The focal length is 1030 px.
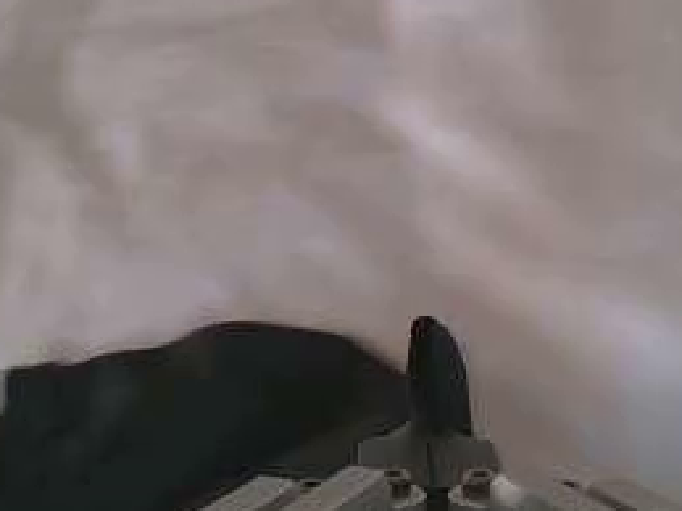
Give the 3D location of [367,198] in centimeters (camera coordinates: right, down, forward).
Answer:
(1.2, -2.5, 44.9)

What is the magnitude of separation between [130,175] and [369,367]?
267mm

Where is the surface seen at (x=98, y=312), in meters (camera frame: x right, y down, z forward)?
(-0.115, 0.027, 0.496)

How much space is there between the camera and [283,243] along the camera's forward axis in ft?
1.499

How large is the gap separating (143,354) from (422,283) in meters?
0.128

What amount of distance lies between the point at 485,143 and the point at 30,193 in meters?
0.341

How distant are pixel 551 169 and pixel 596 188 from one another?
0.025 meters

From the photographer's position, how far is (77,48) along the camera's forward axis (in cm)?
83.6

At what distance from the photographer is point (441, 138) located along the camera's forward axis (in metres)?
0.448

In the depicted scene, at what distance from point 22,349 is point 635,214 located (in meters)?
0.309

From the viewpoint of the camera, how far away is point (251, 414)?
0.373 metres

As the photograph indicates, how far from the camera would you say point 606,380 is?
12.37 inches

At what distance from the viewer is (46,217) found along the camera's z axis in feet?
2.016

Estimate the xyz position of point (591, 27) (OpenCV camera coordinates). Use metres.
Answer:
(0.108, -0.098, 0.438)

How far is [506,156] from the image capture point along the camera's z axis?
0.412m

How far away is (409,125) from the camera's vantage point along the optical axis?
47.3 centimetres

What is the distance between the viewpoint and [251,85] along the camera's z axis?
1.945ft
